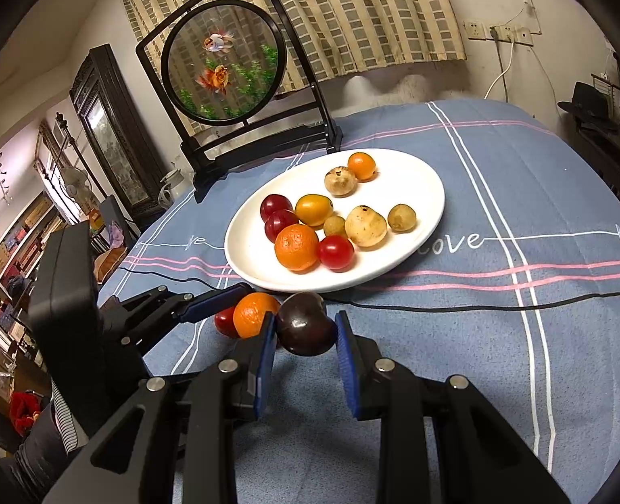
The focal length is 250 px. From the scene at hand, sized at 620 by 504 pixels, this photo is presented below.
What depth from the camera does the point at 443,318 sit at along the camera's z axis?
0.157 metres

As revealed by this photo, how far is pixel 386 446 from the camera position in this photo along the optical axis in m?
0.044

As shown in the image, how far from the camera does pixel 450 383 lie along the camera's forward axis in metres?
0.063

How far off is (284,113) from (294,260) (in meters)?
0.357

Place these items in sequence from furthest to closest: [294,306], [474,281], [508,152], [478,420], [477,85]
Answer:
[477,85]
[508,152]
[474,281]
[294,306]
[478,420]

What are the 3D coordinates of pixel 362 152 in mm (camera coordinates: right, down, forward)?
(70, -135, 312)

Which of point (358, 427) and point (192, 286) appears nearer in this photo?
point (358, 427)

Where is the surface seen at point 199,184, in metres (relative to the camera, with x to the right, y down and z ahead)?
(-0.270, -0.166, 0.552)

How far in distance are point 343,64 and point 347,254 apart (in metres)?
0.987

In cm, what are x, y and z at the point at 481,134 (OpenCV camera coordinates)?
(27.6, -19.1, 29.6)

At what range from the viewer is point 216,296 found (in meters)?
0.180

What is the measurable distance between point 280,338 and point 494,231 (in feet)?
0.680

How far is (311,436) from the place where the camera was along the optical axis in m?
0.132

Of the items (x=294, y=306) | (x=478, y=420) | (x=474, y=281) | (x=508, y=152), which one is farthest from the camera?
(x=508, y=152)

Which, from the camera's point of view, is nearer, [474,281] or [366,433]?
[366,433]

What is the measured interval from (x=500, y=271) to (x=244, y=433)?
0.237 meters

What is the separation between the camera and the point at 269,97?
42.0 centimetres

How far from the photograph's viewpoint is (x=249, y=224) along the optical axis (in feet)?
1.058

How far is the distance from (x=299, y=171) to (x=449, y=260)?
0.258 m

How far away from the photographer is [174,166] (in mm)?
1460

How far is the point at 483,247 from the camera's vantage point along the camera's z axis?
0.584 feet

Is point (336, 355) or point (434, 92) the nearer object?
point (336, 355)

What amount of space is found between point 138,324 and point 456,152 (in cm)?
41.1
